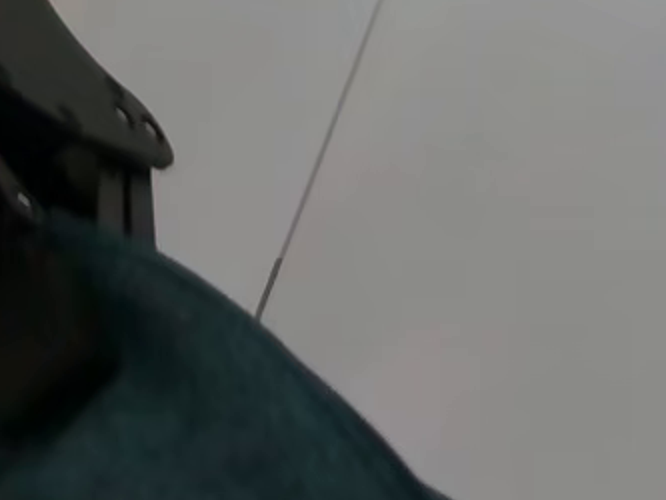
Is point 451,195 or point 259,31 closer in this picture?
point 451,195

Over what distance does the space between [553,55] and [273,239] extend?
204 mm

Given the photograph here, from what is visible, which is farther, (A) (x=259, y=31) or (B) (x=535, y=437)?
(A) (x=259, y=31)

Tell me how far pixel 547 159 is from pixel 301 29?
0.208m

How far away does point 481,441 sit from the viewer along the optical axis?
515mm

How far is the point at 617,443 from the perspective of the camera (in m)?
0.460

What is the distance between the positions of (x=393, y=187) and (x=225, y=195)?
0.472 feet

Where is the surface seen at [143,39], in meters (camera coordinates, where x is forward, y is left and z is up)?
(0.786, 0.119, 0.133)

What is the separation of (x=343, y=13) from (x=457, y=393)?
227 mm

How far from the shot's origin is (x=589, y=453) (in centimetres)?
46.9

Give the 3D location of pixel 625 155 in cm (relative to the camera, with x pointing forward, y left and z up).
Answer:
(48.3, -11.8, 3.8)

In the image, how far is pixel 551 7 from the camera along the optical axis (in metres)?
0.533

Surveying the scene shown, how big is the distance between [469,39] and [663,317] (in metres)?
0.182

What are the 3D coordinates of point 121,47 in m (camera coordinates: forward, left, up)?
(0.800, 0.136, 0.130)

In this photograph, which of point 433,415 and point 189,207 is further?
point 189,207

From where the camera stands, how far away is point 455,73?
1.880 ft

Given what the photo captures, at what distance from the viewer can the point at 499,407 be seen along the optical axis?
1.673 ft

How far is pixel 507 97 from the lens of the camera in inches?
21.32

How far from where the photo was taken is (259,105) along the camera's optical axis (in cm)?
69.1

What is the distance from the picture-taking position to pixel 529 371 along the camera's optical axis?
50.1 centimetres

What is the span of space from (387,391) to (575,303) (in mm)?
117
